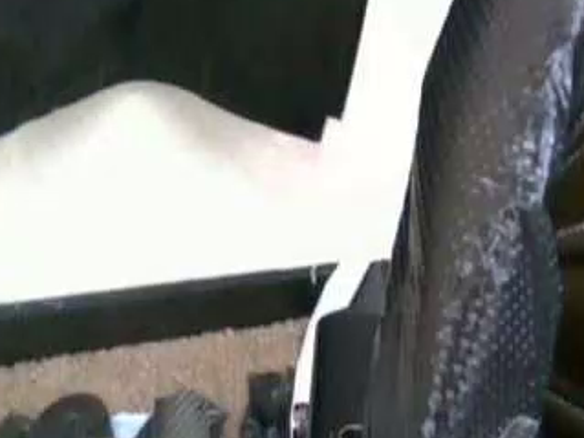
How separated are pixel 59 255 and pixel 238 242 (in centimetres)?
15.0

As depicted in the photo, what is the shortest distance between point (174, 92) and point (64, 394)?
0.756 ft

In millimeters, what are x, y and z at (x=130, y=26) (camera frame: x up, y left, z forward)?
(91, 102, 402)

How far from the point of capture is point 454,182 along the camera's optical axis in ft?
0.262

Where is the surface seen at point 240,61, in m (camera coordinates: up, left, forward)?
(0.079, 0.033, 0.416)

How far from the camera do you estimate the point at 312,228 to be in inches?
22.34

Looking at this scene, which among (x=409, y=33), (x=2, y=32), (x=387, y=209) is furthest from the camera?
(x=387, y=209)

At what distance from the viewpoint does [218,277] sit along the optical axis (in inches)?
22.53

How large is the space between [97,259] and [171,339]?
0.338 ft

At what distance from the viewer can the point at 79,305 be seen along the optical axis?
0.534m

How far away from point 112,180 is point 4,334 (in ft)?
0.489

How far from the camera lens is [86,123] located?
1.459 feet

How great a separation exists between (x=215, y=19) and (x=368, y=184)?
209 millimetres

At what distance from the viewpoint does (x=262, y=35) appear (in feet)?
1.329

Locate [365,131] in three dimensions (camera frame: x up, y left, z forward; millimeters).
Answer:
(57, -65, 522)

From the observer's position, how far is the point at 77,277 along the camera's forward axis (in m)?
0.520

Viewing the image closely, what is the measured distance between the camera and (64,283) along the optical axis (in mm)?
520

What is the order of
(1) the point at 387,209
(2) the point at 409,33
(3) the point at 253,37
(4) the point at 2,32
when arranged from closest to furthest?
(4) the point at 2,32 → (3) the point at 253,37 → (2) the point at 409,33 → (1) the point at 387,209

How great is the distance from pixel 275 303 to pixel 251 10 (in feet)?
0.880

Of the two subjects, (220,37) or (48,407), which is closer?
(220,37)

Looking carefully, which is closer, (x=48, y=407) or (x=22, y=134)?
(x=22, y=134)

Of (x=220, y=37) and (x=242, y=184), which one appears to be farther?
(x=242, y=184)

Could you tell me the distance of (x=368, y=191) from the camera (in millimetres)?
561
